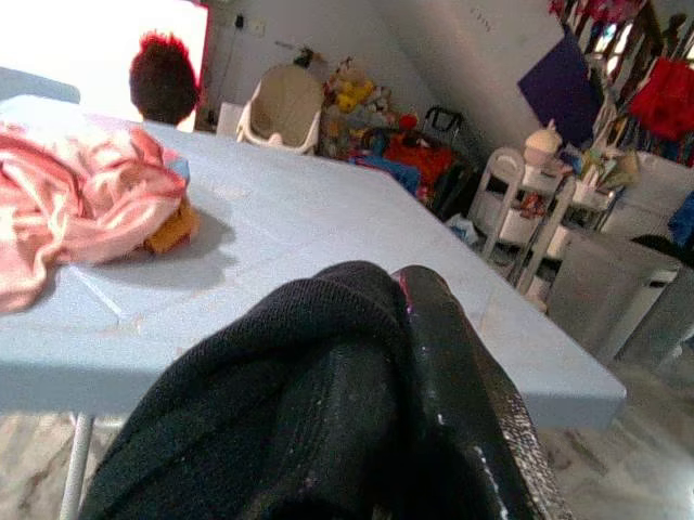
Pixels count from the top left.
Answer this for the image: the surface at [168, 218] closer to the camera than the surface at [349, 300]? No
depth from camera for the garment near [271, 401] About 6.5 centimetres
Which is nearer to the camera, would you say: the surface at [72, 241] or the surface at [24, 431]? The surface at [72, 241]
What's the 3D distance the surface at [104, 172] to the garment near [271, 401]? About 35.3 centimetres
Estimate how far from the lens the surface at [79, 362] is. About 24.5 centimetres
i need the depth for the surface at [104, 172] About 35.3 centimetres
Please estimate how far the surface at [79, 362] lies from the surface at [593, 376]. About 41.3 centimetres
